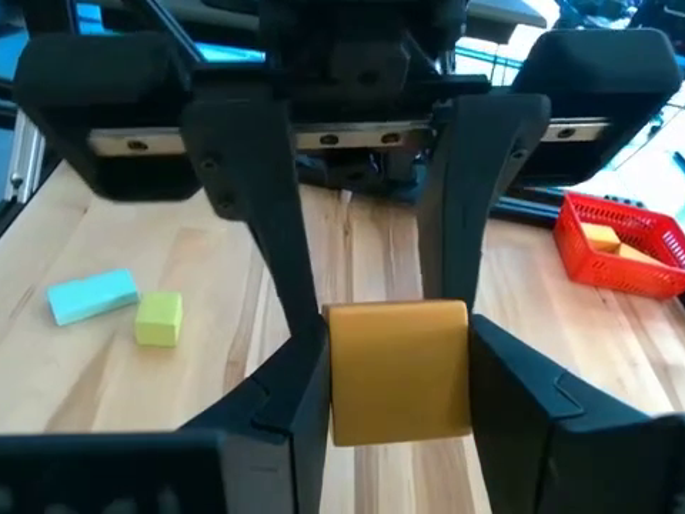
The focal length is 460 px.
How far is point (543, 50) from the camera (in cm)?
14.3
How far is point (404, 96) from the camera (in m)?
0.14
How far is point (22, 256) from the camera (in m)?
0.39
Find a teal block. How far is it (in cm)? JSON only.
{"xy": [89, 297], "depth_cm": 35.8}
